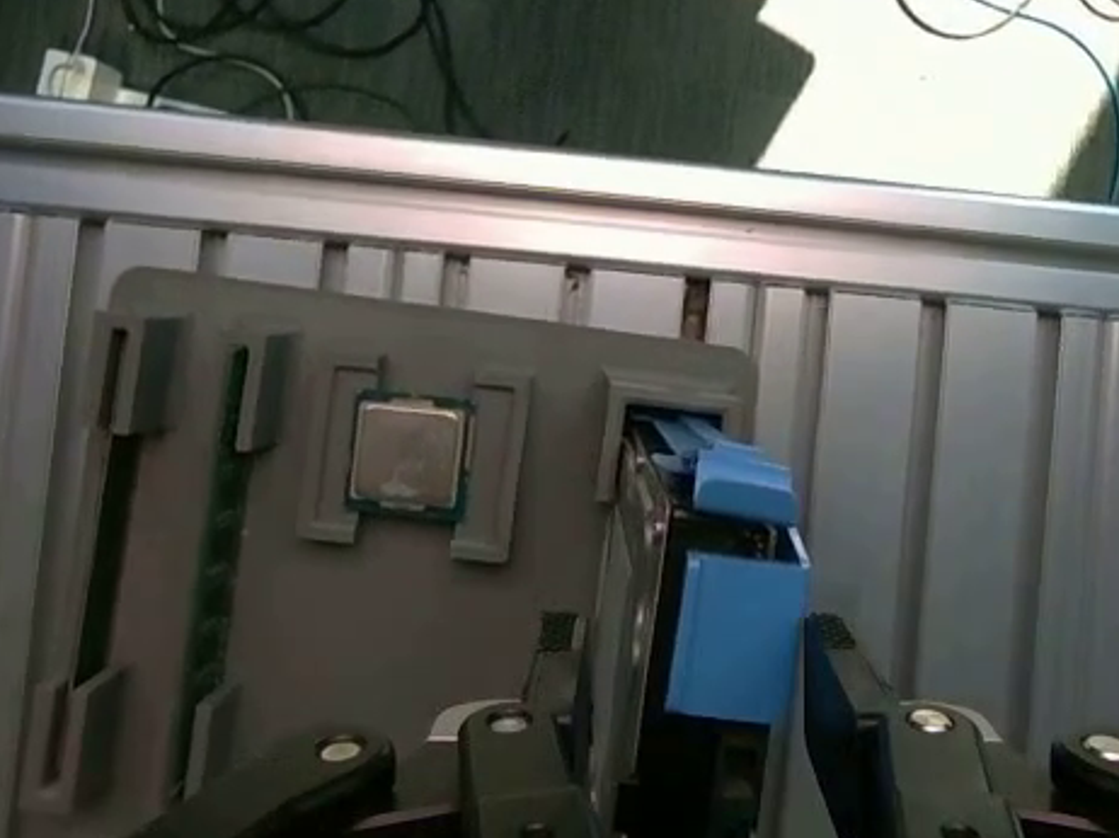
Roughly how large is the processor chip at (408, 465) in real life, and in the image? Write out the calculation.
True span ~ 3.6 cm
Edges: (404, 513), (414, 397)
Span in pixels = sqrt((414 - 404)**2 + (513 - 397)**2) = 116 px
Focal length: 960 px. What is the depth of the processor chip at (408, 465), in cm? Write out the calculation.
Depth = focal length * true span / span in pixels = 960 * 3.6 / 116 = 29.8 cm
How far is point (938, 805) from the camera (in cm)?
9.5
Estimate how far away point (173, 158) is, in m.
0.31
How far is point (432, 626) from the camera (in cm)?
30.0
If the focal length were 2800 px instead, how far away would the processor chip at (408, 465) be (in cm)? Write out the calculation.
Depth = focal length * true span / span in pixels = 2800 * 3.6 / 116 = 86.9 cm
